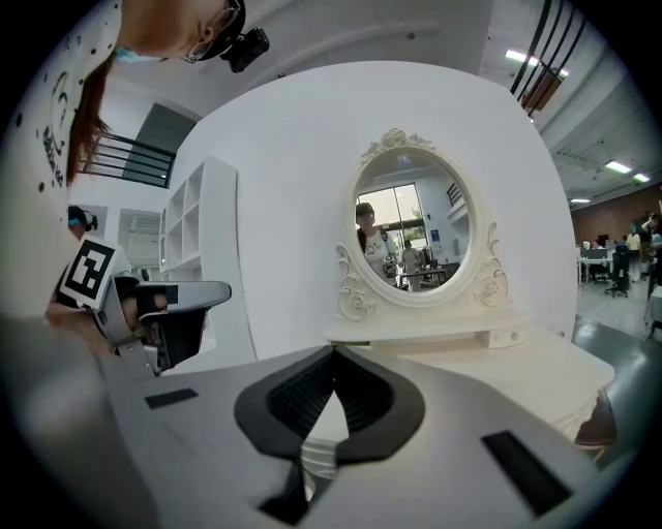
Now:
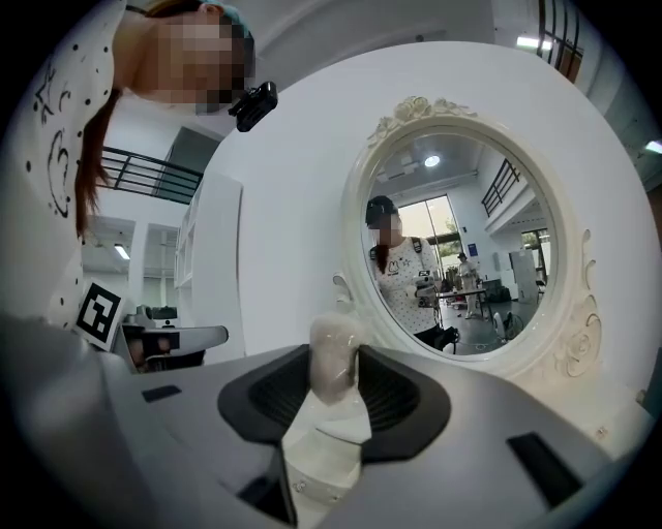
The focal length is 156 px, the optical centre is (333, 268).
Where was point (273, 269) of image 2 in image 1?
[279, 245]
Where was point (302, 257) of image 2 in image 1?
[307, 235]
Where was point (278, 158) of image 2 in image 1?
[280, 152]
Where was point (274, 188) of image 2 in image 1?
[277, 179]
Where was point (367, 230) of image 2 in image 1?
[357, 219]
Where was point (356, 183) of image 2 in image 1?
[351, 188]
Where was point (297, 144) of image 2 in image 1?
[298, 143]
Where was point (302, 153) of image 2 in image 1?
[304, 153]
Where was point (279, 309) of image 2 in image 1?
[286, 276]
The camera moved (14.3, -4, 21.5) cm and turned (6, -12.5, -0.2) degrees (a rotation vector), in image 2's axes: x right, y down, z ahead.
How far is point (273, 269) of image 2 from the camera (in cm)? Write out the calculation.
Match in image 1: (279, 245)
Lens distortion: small
Corrected for the turn = (279, 245) rotated by (-6, 12.5, 0.2) degrees = (315, 262)
Disparity in x = 315 - 273 = 42 px
Pixels from centre = 315 - 333 = -18 px
Depth = (focal length * move right - pixels from centre * move ahead) / disparity = (156 * 14.3 - (-18) * 21.5) / 42 = (2230.8 - (-387)) / 42 = 2617.8 / 42 = 62.3 cm
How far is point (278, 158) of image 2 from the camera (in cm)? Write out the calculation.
Match in image 1: (280, 152)
Lens distortion: too large to triangulate
Depth ~ 66.2 cm
